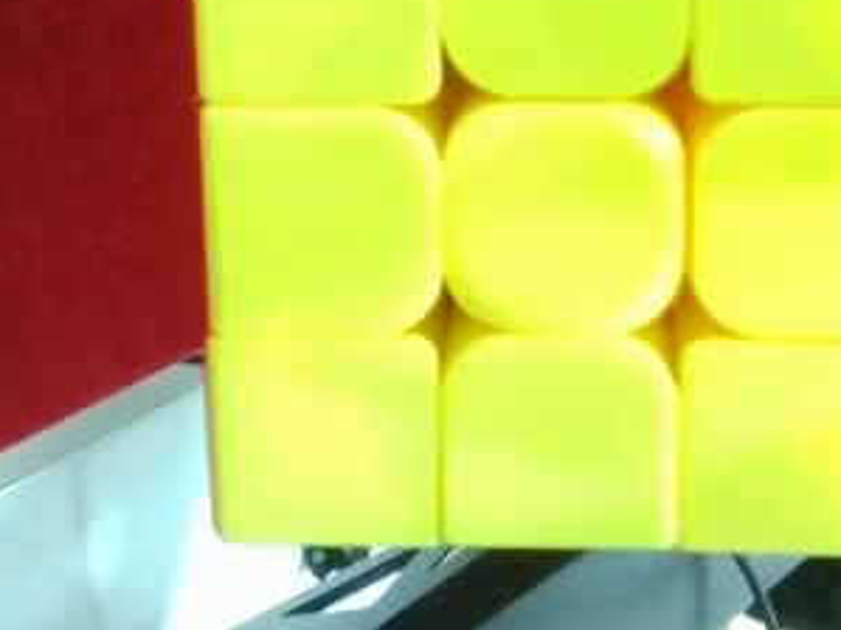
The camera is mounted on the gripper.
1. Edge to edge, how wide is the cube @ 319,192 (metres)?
0.015
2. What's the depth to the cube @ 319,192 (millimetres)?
112
